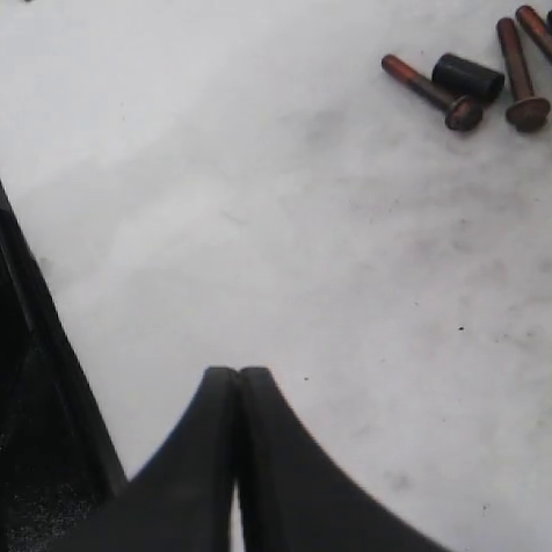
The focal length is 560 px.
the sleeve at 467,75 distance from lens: 304 millimetres.
